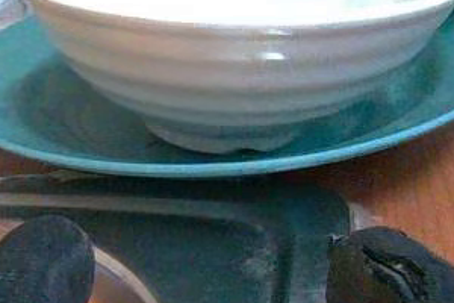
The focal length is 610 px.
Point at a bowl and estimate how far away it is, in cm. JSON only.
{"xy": [230, 40], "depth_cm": 16.4}
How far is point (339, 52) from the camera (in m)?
0.170
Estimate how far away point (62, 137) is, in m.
0.255
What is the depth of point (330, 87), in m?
0.185
